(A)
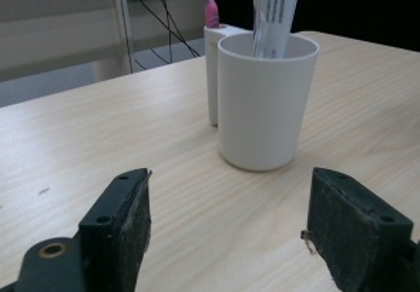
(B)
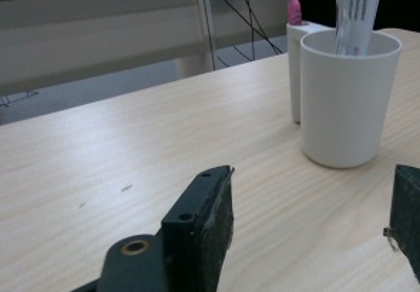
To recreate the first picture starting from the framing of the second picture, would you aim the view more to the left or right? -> Right.
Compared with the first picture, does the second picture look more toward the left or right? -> Left.
